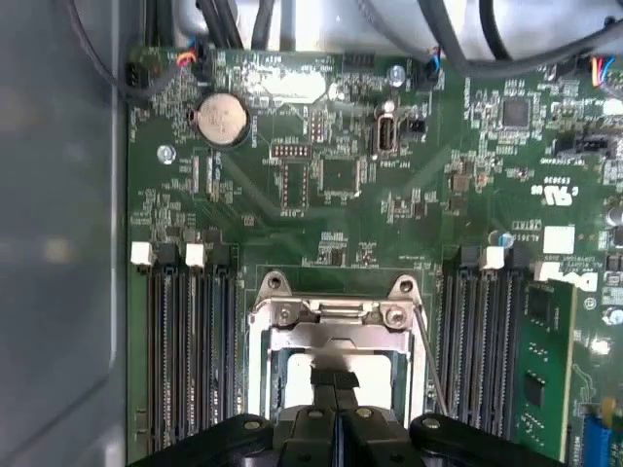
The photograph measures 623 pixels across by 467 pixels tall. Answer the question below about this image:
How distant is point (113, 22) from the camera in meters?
0.15

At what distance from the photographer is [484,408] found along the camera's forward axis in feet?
0.55

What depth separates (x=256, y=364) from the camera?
0.542ft

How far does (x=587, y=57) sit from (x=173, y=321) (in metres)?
0.20

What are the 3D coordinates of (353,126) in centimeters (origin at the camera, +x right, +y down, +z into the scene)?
(1.8, -4.7, 16.2)

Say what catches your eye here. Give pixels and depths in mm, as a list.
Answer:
- green memory stick (540,370): 149 mm
- green motherboard (341,175): 163 mm

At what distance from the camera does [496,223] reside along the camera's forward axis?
0.17m

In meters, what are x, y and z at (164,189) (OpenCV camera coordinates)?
(-0.061, -0.021, 0.162)

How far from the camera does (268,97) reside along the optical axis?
0.527 ft

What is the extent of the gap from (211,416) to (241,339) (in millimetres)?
37

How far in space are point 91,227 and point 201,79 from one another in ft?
0.24

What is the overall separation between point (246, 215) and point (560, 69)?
0.477ft

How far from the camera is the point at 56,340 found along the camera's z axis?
12.2 centimetres

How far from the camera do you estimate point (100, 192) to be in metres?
0.15

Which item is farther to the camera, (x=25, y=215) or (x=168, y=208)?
(x=168, y=208)

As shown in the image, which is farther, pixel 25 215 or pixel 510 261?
pixel 510 261

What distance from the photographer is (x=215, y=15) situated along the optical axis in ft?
0.55

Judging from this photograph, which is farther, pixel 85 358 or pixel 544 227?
pixel 544 227
